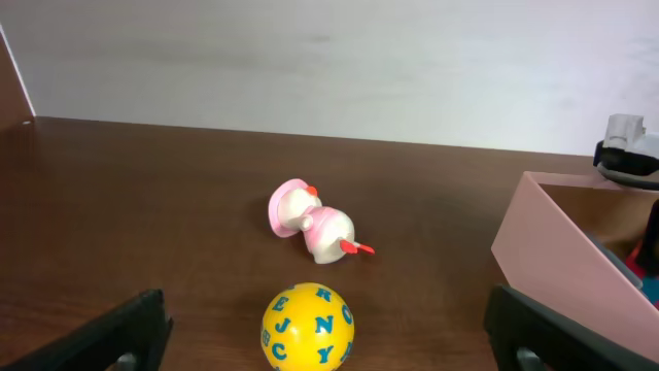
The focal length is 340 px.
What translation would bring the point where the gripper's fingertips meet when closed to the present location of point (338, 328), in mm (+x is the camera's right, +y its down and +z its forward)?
(6, 64, 134)

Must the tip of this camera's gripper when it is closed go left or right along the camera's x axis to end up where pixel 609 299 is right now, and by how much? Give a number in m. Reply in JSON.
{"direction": "right", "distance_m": 0.182}

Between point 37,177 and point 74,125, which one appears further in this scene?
point 74,125

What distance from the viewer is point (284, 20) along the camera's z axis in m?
0.53

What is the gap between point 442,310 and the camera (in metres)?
0.30

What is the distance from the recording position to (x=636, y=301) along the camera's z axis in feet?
0.64

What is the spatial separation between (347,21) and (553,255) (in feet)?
1.43

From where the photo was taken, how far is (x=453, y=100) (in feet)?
1.92

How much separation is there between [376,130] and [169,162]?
1.152 feet

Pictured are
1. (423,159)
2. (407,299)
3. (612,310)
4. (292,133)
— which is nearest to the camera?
(612,310)

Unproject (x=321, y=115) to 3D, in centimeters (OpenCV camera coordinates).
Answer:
(-1.6, -12.6, 60.1)

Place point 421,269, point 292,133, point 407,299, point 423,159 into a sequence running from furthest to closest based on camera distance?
point 292,133 → point 423,159 → point 421,269 → point 407,299

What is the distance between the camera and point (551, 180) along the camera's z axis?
0.32 m

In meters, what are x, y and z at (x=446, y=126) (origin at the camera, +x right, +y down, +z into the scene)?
(0.211, -0.110, 0.609)

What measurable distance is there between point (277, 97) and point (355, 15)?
184mm

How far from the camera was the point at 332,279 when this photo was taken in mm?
326

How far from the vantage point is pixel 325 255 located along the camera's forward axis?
0.33 meters

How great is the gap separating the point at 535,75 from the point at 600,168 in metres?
0.33

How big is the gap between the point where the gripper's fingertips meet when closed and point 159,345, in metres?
0.05

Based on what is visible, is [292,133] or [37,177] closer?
[37,177]

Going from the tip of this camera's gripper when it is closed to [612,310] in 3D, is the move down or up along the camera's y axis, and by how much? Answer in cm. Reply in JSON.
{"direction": "down", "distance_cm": 4.6}

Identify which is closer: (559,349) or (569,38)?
(559,349)

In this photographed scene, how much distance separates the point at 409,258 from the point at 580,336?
302 mm

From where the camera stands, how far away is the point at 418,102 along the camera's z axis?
587mm

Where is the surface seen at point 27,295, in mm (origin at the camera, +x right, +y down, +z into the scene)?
(-261, 94, 285)

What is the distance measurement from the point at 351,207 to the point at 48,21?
56.8cm

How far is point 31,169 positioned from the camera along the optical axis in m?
0.45
